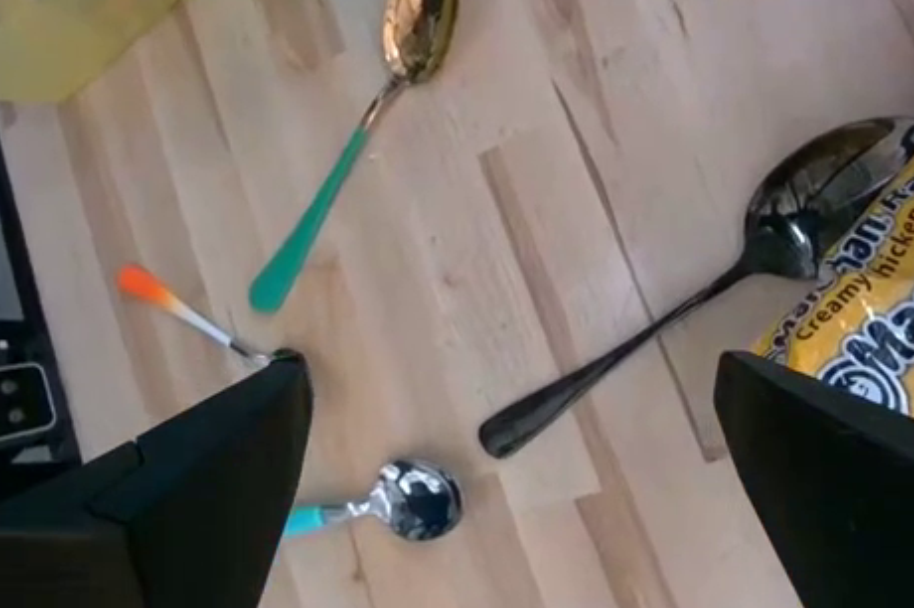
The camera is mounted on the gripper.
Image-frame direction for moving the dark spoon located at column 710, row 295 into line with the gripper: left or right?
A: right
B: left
B: left
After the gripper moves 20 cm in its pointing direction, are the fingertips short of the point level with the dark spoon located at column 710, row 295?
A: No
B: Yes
A: No
